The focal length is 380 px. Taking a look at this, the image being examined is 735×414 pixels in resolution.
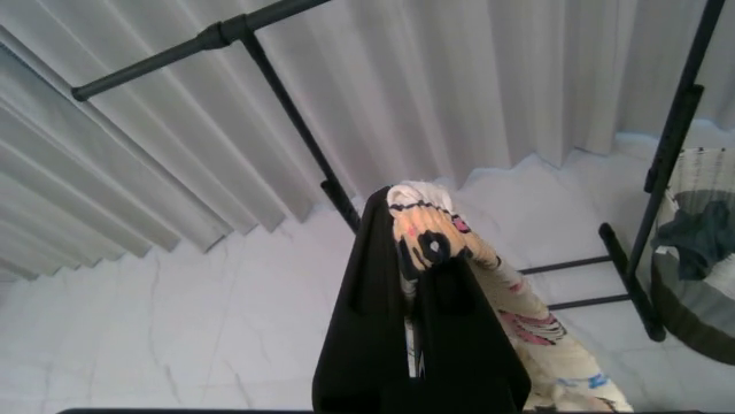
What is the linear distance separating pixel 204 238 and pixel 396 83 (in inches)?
50.79

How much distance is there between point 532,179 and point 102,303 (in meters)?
2.273

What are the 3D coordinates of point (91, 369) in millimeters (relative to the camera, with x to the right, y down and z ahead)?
(-1317, 766, 1771)

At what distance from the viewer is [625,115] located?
1.427m

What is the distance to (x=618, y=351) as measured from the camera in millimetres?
1092

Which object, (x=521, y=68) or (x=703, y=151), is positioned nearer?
(x=703, y=151)

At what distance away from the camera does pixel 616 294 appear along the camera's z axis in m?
1.180

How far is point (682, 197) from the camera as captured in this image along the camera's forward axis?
1.005 metres

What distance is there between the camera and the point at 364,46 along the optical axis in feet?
3.963

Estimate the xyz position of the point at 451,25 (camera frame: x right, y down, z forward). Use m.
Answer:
(0.276, -0.587, 1.177)

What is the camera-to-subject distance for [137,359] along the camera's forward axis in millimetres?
1707

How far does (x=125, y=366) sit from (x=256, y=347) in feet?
2.311

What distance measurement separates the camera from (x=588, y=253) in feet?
4.248

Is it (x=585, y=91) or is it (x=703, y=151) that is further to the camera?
(x=585, y=91)

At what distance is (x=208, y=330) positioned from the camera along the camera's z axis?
1.665 meters

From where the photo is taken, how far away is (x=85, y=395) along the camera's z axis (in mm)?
1691

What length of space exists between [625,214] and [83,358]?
249.9cm

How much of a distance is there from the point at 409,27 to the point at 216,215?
1.296 m

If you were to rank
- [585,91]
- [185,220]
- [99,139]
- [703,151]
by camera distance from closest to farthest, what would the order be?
[703,151], [585,91], [99,139], [185,220]

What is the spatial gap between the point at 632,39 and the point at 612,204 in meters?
0.563

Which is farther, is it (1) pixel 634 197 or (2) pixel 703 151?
(1) pixel 634 197

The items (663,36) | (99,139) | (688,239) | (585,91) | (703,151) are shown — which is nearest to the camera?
(688,239)

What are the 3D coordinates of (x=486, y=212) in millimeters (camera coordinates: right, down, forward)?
(501, 9, 1537)
